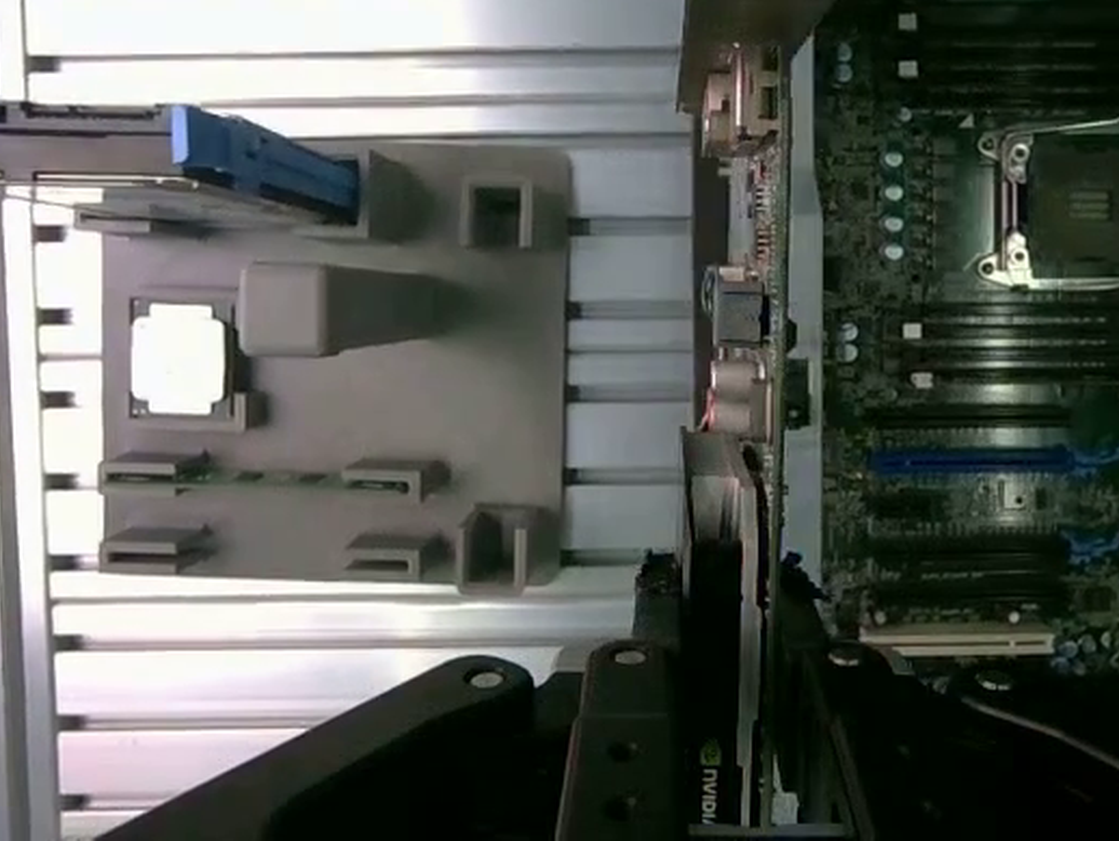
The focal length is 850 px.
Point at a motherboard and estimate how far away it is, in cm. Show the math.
Location: (1100, 290)
Endpoints: (1095, 7), (1095, 671)
Size in pixels = 671 - 7 = 664 px
Actual size ≈ 30.5 cm
Distance from the camera = focal length · actual size / size in pixels = 850 · 30.5 / 664 = 39.0 cm
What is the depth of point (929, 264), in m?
0.386
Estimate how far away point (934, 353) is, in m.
0.387
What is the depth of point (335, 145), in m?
0.400
